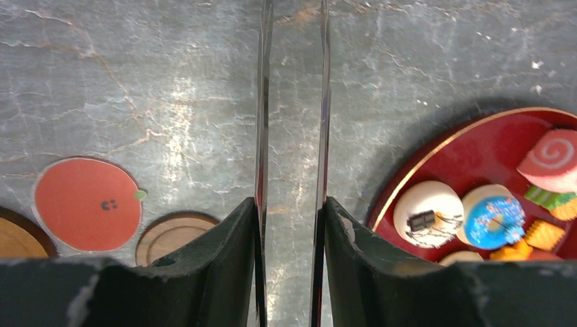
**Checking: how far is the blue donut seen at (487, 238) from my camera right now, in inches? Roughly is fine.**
12in.

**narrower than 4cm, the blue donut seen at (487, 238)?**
Nope.

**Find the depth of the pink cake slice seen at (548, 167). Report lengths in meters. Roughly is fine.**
0.29m.

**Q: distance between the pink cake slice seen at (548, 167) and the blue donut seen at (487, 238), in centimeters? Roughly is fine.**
9cm.

